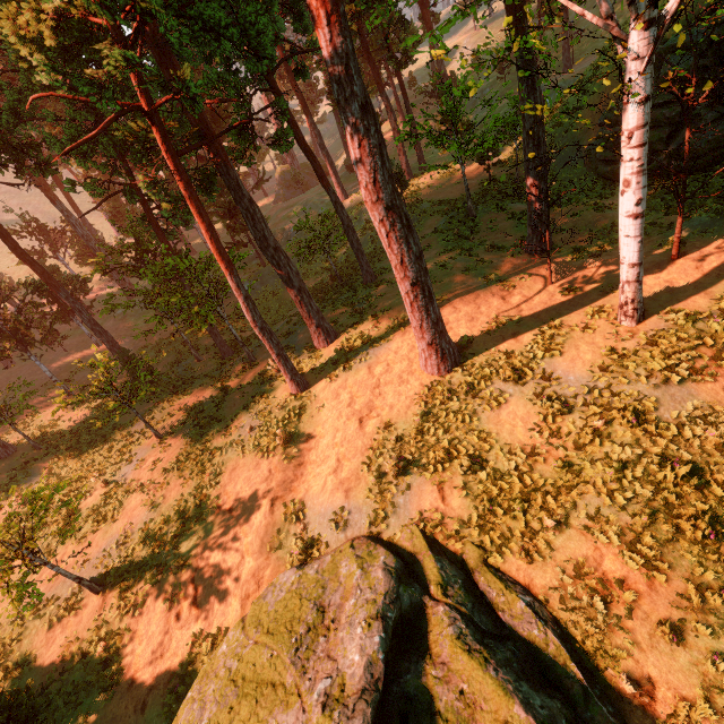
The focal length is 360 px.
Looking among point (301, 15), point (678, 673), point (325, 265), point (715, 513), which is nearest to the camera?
point (678, 673)

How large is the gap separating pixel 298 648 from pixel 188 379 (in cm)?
2050

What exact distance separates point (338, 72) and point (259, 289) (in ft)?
89.7

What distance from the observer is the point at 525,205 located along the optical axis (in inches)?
905

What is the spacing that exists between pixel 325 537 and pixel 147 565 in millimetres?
7120

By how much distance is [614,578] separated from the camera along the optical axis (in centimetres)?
739

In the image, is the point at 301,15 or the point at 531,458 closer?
the point at 531,458

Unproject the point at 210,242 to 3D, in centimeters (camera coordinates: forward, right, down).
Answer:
(1339, -559, -441)

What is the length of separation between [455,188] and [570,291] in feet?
61.1

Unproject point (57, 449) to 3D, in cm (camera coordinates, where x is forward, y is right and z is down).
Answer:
(2214, -1865, 536)

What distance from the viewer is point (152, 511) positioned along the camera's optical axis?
1495 cm

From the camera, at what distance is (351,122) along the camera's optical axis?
9.28 m

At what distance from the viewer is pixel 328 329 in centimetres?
1869

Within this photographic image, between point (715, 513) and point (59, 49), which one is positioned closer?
point (715, 513)

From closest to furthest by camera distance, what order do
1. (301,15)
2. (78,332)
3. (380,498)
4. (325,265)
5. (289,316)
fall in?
(380,498) → (301,15) → (289,316) → (325,265) → (78,332)

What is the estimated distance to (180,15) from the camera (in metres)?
10.4

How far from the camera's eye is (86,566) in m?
14.0

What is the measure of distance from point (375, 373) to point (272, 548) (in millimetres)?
7537

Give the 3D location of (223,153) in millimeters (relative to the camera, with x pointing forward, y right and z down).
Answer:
(14328, -5485, -8261)

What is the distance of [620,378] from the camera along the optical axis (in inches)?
414

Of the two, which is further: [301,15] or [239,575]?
[301,15]

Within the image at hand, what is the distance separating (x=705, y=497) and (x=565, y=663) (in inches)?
199

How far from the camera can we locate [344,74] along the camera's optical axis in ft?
28.8
